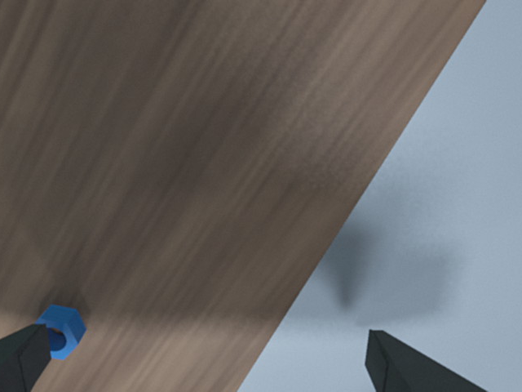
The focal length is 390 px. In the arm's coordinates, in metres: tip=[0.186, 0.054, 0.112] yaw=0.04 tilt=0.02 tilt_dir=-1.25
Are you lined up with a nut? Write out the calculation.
Nut: pixel (67, 325)
Where the gripper would land: (209, 316)
Offset right in the image ≈ -0.049 m
Offset up in the image ≈ 0.001 m
Image right, in the arm's axes = (cos(yaw), sin(yaw)) = (cos(0.04), sin(0.04)) = (0.999, 0.040)
Image up, in the arm's axes = (-sin(yaw), cos(yaw)) = (-0.040, 0.999)
Move = offset right * image right + offset up * image up = -0.049 * (0.999, 0.040) + 0.001 * (-0.040, 0.999) = (-0.049, -0.001) m
Target = tip + move = (0.186, 0.054) + (-0.049, -0.001) = (0.137, 0.053) m
Length of the move = sqrt((-0.049)^2 + (-0.001)^2) = 0.049 m
Lined up (within 0.02 m)? 0.049 >= 0.02, so no
